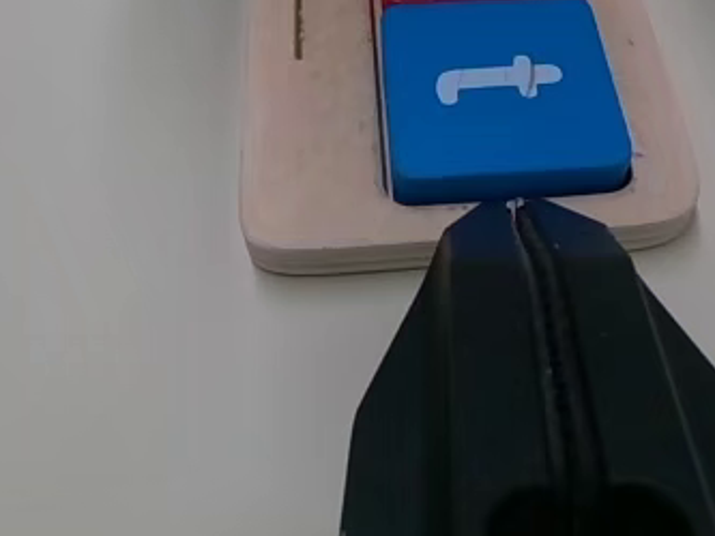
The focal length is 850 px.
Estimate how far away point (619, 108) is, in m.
0.119
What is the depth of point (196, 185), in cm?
12.4
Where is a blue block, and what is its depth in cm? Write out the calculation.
Location: (501, 101)
Opposite edges: (385, 106), (614, 92)
Size in the image = √((614 − 385)² + (106 − 92)²) = 229 px
True size ≈ 3.3 cm
Distance from the camera = focal length × true size / size in the image = 850 × 3.3 / 229 = 12.2 cm
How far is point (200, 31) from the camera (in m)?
0.142
